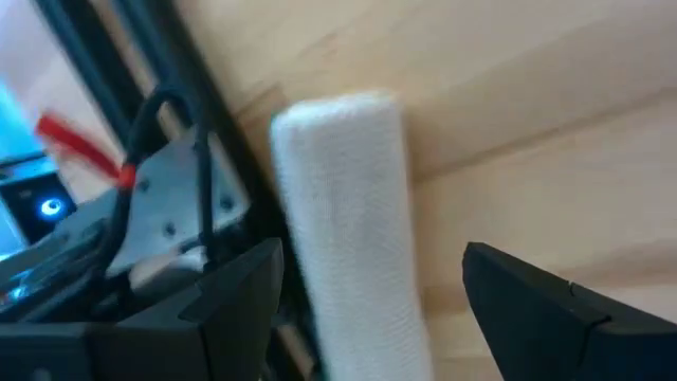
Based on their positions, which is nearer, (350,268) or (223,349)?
(223,349)

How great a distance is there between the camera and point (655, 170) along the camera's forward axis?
12.2cm

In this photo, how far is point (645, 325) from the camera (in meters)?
0.057

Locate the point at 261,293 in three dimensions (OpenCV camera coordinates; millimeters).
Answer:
(-20, 25, 85)

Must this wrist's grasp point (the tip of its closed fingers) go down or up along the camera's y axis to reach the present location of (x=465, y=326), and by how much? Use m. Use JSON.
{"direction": "down", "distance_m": 0.048}

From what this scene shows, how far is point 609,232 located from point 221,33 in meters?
0.195

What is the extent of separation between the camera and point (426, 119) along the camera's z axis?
5.78 inches

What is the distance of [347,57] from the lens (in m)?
0.151

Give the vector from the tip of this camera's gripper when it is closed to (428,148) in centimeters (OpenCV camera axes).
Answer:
(2.8, -3.9, 4.1)

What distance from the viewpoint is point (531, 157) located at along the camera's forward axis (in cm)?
13.6

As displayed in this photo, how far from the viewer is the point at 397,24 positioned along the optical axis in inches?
5.46

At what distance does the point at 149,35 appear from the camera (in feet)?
0.563

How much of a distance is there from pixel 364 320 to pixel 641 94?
0.132 metres

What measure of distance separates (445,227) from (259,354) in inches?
4.12

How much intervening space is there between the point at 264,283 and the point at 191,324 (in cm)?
3.0

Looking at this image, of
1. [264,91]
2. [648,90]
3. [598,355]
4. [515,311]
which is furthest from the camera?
[264,91]

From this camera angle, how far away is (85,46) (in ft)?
0.628

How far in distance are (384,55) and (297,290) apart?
12.7cm

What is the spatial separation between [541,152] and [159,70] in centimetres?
18.4

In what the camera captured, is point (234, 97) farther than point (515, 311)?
Yes

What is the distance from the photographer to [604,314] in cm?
6.1

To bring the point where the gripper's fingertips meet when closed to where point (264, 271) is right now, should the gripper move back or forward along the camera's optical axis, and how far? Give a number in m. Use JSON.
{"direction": "back", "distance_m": 0.023}

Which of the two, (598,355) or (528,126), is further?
(528,126)

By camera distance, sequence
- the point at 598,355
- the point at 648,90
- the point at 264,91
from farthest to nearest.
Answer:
the point at 264,91 > the point at 648,90 > the point at 598,355

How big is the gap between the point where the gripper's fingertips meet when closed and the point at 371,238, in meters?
0.030

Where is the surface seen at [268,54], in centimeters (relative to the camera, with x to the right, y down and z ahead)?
(-3.5, -6.7, 16.4)

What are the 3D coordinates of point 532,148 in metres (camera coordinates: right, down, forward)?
(0.076, -0.018, 0.135)
